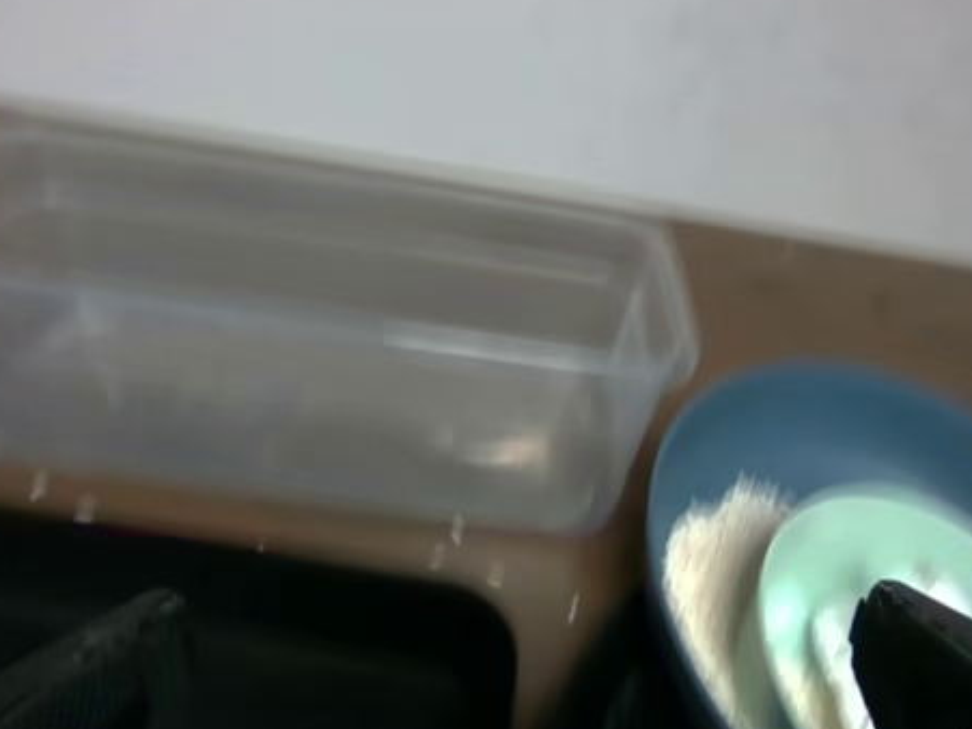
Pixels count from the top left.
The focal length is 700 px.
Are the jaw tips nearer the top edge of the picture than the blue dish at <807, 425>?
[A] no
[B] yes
A
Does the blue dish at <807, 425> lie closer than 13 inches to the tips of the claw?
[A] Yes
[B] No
A
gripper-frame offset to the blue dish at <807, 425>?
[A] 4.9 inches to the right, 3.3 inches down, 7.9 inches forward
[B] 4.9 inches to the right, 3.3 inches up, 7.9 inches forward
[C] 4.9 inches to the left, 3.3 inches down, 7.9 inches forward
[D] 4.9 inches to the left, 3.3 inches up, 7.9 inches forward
A
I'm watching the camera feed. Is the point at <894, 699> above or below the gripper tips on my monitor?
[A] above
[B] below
B
